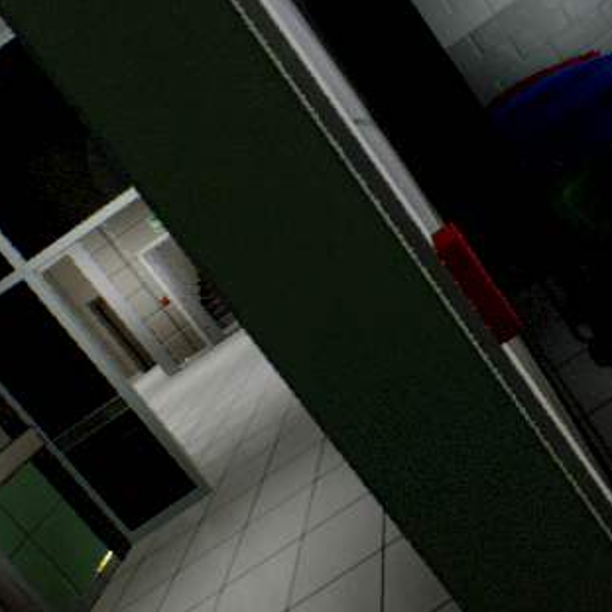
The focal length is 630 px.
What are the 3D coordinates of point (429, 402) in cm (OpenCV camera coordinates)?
(15, 11, 73)

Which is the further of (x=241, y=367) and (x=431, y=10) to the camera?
(x=241, y=367)

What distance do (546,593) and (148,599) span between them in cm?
371

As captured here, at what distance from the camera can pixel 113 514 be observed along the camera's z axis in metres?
5.11

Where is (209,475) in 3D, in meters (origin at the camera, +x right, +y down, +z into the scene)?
(-0.69, 1.30, 5.37)

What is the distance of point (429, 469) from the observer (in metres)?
0.76

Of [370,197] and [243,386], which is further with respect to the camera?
[243,386]

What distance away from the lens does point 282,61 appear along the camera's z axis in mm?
699

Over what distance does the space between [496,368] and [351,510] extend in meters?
2.61

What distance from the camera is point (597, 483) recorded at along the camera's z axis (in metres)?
0.79

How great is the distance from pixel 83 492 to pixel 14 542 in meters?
0.66

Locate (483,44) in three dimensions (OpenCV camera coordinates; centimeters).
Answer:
(112, -166, 371)

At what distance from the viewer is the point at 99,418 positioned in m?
4.93

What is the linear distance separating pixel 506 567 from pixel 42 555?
14.2ft

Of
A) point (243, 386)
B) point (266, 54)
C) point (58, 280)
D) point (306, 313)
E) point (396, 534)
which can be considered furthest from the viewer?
point (58, 280)

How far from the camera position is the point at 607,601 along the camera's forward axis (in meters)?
0.77

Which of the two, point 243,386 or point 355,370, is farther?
point 243,386

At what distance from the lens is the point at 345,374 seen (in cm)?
74

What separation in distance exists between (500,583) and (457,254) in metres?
0.41

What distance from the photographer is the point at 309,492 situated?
3.74 metres

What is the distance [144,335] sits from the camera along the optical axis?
40.2 feet

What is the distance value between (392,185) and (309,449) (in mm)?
3712

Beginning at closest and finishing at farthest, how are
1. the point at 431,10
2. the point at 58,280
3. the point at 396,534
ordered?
the point at 396,534 < the point at 431,10 < the point at 58,280
